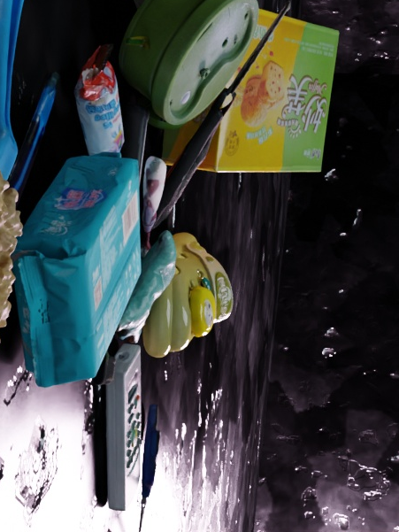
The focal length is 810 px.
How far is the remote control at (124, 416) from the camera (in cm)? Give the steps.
Edge pixels: (125, 343), (124, 510)
Physical span parallel to the image plane ~ 14.2 cm
Span in pixels = sqrt((125 - 124)**2 + (510 - 343)**2) = 167 px
Depth = focal length * physical span / span in pixels = 810 * 14.2 / 167 = 68.9 cm
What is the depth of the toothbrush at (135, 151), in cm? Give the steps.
Edge pixels: (139, 94), (109, 379)
Physical span parallel to the image plane ~ 21.7 cm
Span in pixels = sqrt((139 - 109)**2 + (379 - 94)**2) = 287 px
Depth = focal length * physical span / span in pixels = 810 * 21.7 / 287 = 61.2 cm
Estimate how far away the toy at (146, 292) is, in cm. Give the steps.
Edge pixels: (171, 232), (132, 340)
Physical span parallel to the image plane ~ 9.7 cm
Span in pixels = sqrt((171 - 132)**2 + (340 - 232)**2) = 115 px
Depth = focal length * physical span / span in pixels = 810 * 9.7 / 115 = 68.3 cm
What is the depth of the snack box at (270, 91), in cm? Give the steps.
Edge pixels: (164, 135), (326, 133)
Physical span parallel to the image plane ~ 16.6 cm
Span in pixels = sqrt((326 - 164)**2 + (135 - 133)**2) = 162 px
Depth = focal length * physical span / span in pixels = 810 * 16.6 / 162 = 83.0 cm
